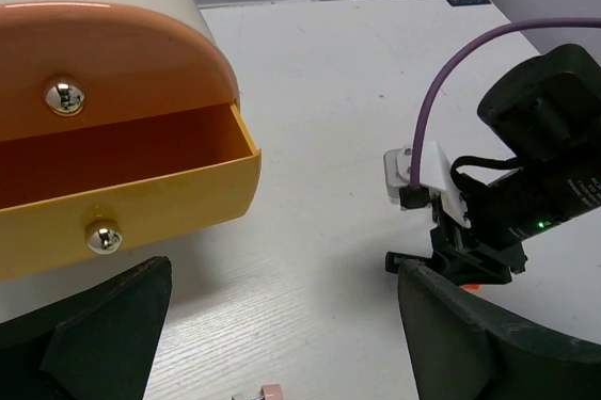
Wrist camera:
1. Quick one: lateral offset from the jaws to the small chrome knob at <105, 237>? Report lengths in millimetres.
left by 118 mm
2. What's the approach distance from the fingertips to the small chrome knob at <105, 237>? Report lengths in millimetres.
approximately 78 mm
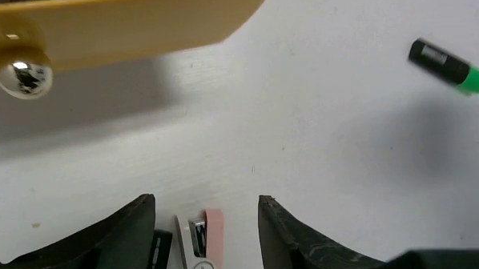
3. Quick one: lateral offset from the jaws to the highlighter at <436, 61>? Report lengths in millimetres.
right by 253 mm
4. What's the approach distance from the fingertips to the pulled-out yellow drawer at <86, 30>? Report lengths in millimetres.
approximately 42 mm
